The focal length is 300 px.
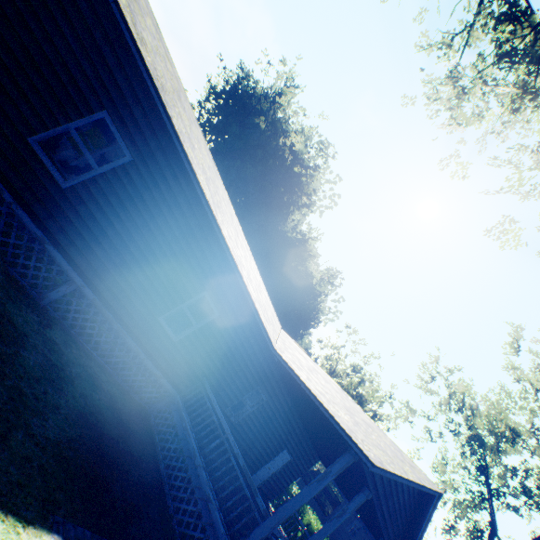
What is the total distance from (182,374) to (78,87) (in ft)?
26.2

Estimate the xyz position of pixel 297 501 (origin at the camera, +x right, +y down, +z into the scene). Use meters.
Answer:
(0.62, 5.12, 6.37)

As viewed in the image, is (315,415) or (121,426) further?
(315,415)

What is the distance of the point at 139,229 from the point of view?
7.53 metres

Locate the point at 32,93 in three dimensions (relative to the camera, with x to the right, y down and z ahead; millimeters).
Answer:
(-4499, -3328, 5790)

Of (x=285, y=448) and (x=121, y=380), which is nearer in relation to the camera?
(x=121, y=380)

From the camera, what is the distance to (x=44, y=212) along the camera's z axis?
6.50 m

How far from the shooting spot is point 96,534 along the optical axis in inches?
176

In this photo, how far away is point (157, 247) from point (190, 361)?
4027mm

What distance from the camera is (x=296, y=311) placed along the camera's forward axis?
49548 mm

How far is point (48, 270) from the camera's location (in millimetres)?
8430

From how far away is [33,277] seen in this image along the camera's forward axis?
7.42 metres

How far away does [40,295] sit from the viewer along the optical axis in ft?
23.4

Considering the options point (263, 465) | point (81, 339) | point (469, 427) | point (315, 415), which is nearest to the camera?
point (81, 339)

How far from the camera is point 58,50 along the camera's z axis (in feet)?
18.9

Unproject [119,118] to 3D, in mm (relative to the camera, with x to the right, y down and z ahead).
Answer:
(-3242, -3250, 6559)

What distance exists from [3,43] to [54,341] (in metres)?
5.75

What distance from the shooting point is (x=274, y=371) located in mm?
11799

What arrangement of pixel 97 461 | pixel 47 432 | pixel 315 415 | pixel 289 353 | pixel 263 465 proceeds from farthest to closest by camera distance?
pixel 263 465 → pixel 289 353 → pixel 315 415 → pixel 97 461 → pixel 47 432

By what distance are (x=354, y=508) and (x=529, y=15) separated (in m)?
17.7

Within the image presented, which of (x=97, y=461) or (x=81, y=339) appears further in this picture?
(x=81, y=339)

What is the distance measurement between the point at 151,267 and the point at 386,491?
374 inches

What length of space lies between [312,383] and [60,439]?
6314mm
